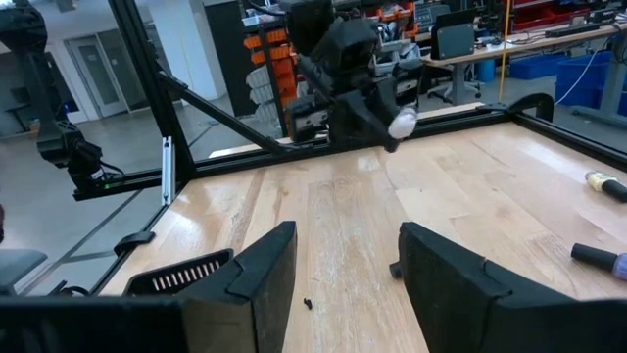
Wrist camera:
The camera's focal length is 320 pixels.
Give the lateral move that would center the gripper on the black cap @ [595, 256]. Measure in centimeters. 25.0 centimeters right
how far ahead along the gripper direction is the black cap @ [595, 256]
Measure in centimeters. 15.4 centimeters
